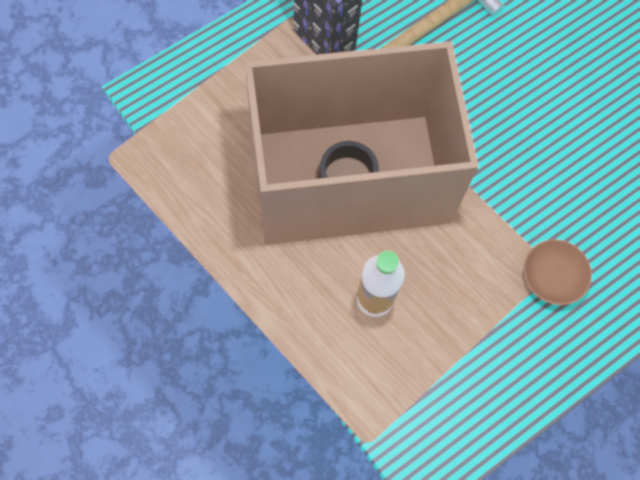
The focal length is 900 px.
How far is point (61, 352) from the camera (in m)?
2.125
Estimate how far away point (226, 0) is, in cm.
246.5
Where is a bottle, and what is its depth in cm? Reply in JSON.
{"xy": [380, 284], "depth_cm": 125.2}
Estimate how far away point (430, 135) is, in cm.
147.5
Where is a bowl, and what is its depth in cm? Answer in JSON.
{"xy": [557, 271], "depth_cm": 141.7}
